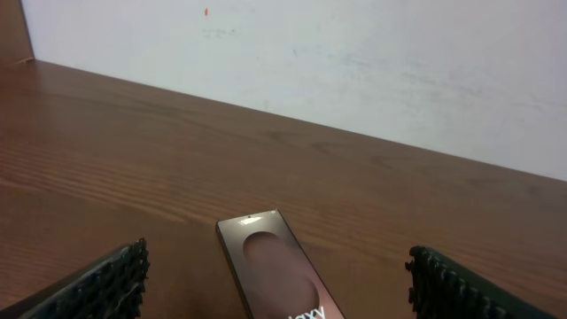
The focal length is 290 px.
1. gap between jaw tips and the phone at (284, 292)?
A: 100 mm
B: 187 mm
B
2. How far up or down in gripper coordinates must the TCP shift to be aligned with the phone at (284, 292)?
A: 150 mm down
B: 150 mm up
A
